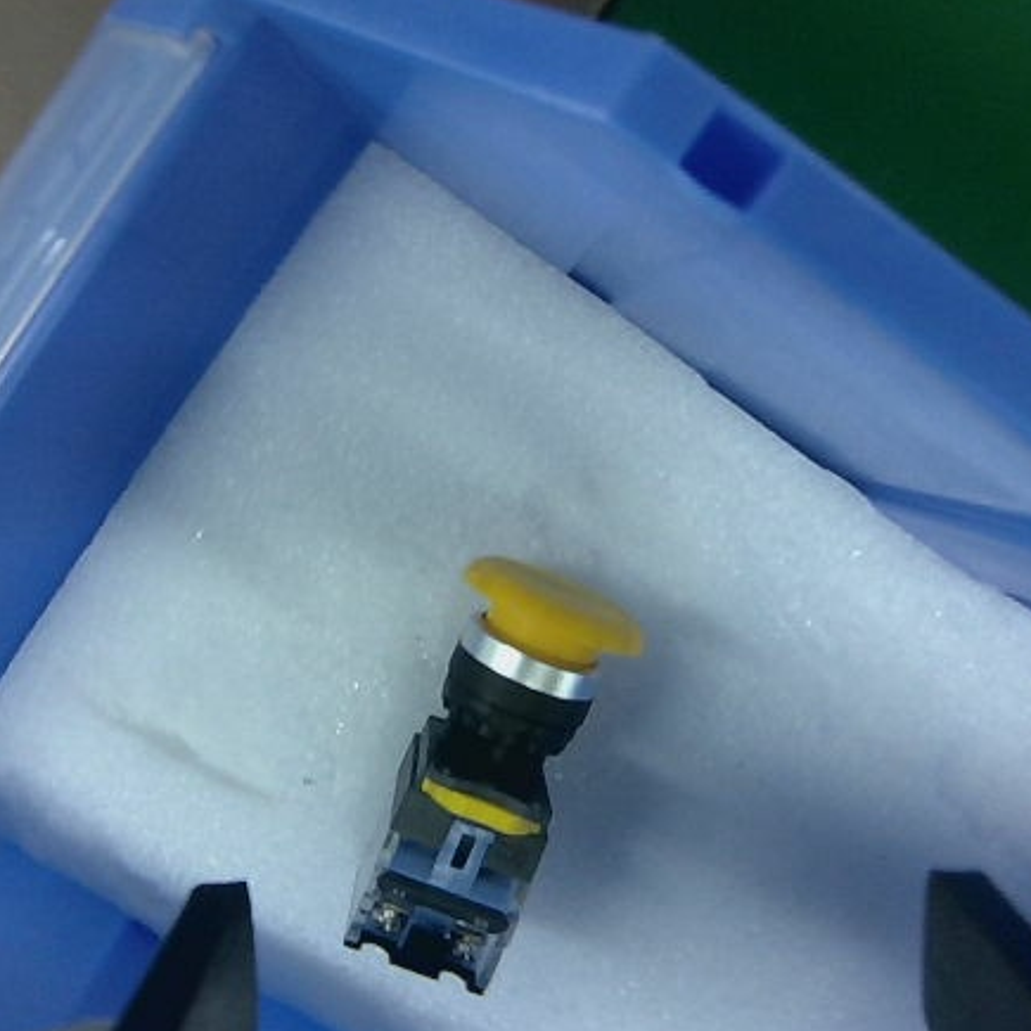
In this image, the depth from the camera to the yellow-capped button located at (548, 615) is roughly 21.3 cm.
